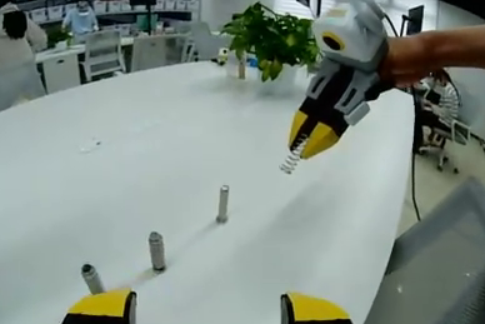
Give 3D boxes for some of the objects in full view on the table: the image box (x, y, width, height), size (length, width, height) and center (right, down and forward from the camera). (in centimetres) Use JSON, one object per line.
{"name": "silver metal cylinder", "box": [149, 231, 17, 42], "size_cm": [1.5, 0.8, 5.3], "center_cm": [-9.3, 10.3, 27.0]}

